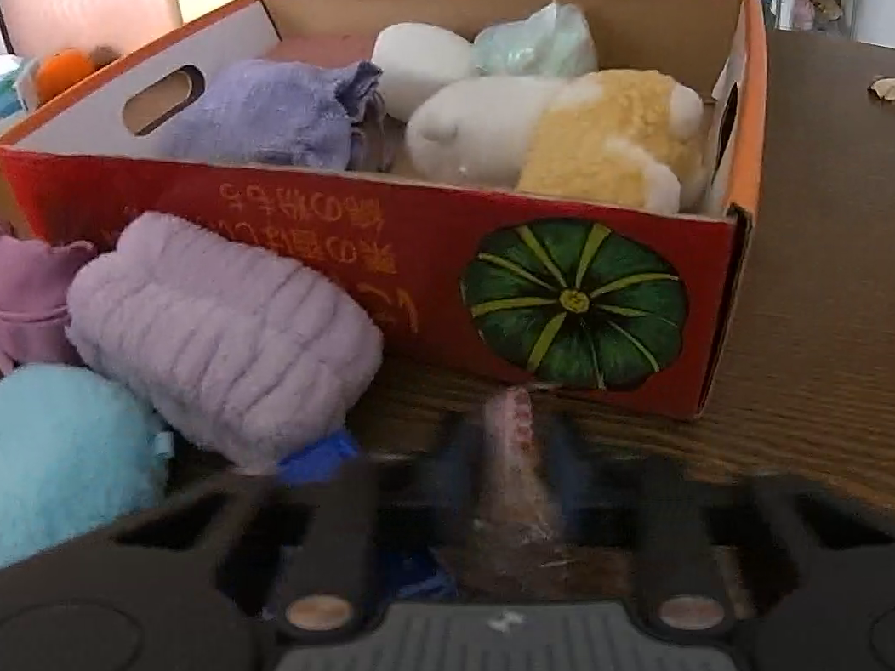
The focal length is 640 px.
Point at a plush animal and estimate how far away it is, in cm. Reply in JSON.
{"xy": [623, 138], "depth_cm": 19.5}
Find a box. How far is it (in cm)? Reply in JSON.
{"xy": [471, 280], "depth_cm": 16.2}
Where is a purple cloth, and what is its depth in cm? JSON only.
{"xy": [3, 287], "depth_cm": 17.3}
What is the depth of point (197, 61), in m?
0.340
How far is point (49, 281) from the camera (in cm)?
17.5
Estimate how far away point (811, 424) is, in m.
0.167
